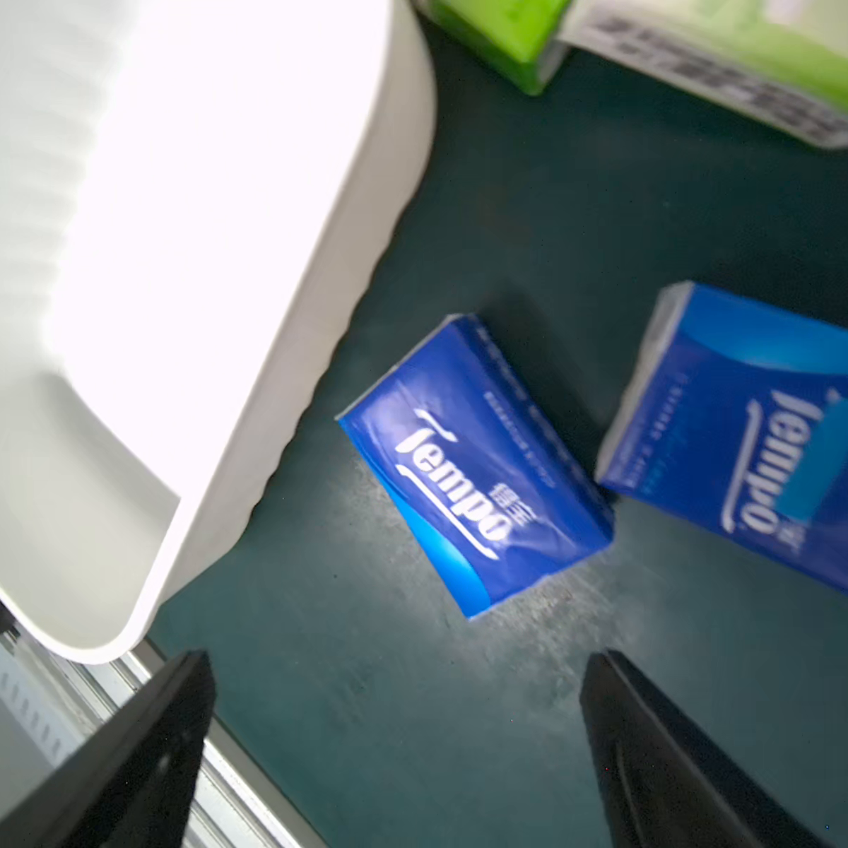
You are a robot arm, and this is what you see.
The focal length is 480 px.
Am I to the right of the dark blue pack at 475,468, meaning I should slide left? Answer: No.
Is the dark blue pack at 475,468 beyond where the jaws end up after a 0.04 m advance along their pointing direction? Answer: Yes.
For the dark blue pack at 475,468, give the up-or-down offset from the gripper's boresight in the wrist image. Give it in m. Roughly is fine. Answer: up: 0.01
